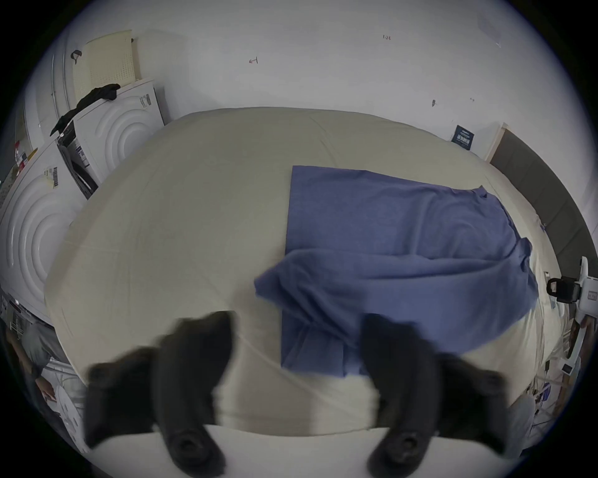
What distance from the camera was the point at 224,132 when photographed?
1.496 feet

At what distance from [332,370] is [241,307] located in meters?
0.11

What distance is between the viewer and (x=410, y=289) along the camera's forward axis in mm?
174

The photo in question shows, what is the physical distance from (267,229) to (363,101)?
35.78 inches

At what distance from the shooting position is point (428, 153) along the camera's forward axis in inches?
17.47

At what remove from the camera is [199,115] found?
2.117 feet

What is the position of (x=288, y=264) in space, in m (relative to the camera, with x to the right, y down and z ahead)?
(-0.012, 0.028, 0.190)

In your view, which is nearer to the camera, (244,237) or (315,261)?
(315,261)

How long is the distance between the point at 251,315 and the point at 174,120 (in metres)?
1.06

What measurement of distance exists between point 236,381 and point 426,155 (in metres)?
0.69

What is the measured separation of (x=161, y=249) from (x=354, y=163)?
1.276 ft

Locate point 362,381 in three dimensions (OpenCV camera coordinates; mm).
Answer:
(61, 139, 128)

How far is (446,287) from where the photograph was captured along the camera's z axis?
0.564 ft

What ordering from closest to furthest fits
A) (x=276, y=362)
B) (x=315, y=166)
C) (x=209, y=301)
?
(x=276, y=362), (x=209, y=301), (x=315, y=166)

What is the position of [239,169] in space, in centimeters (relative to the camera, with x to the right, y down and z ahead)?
(-11.7, -13.8, 31.7)

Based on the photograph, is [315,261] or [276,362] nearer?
[276,362]

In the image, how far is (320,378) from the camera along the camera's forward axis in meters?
0.13

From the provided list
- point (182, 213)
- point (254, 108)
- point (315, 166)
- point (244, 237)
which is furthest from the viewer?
point (254, 108)

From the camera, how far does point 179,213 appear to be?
0.817 ft

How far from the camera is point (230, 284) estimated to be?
0.608 ft

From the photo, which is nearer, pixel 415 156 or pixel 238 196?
pixel 238 196

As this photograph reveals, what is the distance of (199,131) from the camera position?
486 mm

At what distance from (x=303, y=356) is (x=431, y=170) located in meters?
0.52
